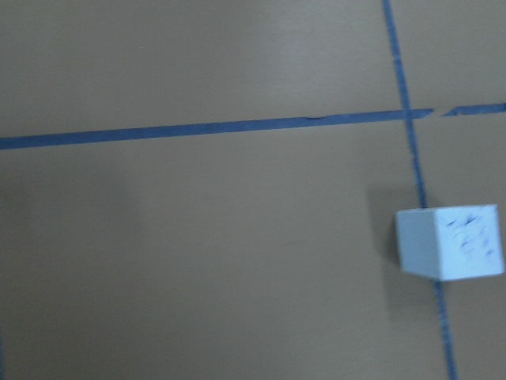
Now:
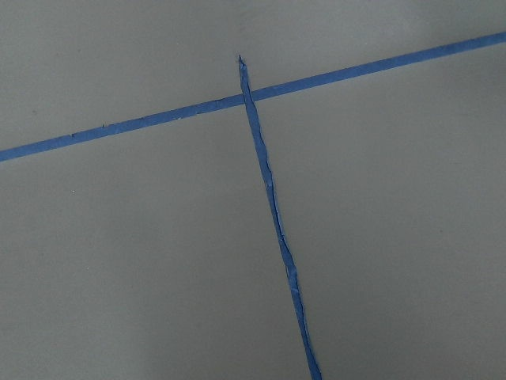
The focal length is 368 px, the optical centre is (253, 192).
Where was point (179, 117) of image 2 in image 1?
out of view
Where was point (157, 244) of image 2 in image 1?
out of view
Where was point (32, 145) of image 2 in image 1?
out of view
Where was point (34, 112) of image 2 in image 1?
out of view
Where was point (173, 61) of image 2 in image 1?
out of view
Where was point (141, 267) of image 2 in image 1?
out of view
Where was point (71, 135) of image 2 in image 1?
out of view
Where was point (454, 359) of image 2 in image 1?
out of view
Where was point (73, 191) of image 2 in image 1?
out of view
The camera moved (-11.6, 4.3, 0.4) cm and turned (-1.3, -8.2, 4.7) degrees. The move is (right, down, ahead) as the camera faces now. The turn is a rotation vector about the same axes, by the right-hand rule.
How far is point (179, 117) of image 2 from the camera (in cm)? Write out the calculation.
In image 1: out of view, so can't triangulate
Depth by eye ≈ 34.3 cm
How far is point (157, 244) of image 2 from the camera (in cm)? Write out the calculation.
In image 1: out of view, so can't triangulate
Depth by eye ≈ 33.5 cm
